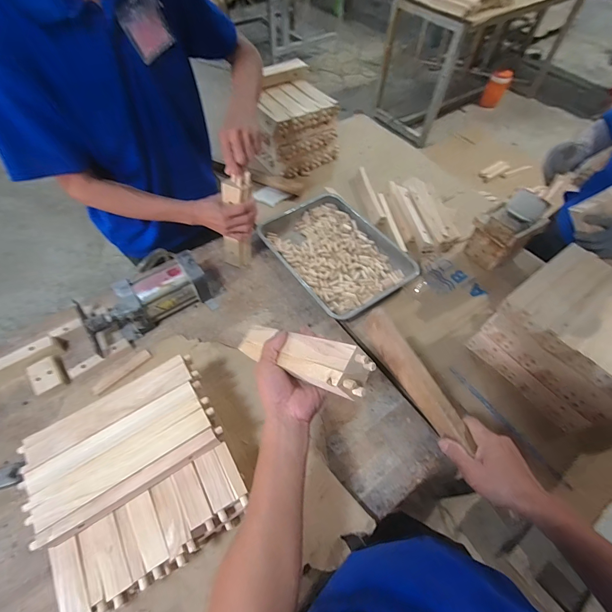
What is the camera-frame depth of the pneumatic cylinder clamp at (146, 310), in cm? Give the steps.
Opposite edges: (86, 335), (201, 267)
True span across the line of sight ~ 31.1 cm
Span in the image = sqrt((201 - 86)**2 + (335 - 267)**2) = 134 px
Focal length ~ 330 px
Depth = focal length * true span / span in the image = 330 * 31.1 / 134 = 76.6 cm
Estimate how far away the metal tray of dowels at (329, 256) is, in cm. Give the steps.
Opposite edges: (298, 206), (383, 300)
True span across the line of sight ~ 35.4 cm
Span in the image = sqrt((383 - 298)**2 + (300 - 206)**2) = 127 px
Depth = focal length * true span / span in the image = 330 * 35.4 / 127 = 92.0 cm
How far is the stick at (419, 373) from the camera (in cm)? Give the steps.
Opposite edges: (368, 314), (473, 454)
True span across the line of sight ~ 30.4 cm
Span in the image = sqrt((473 - 368)**2 + (454 - 314)**2) = 175 px
Depth = focal length * true span / span in the image = 330 * 30.4 / 175 = 57.3 cm
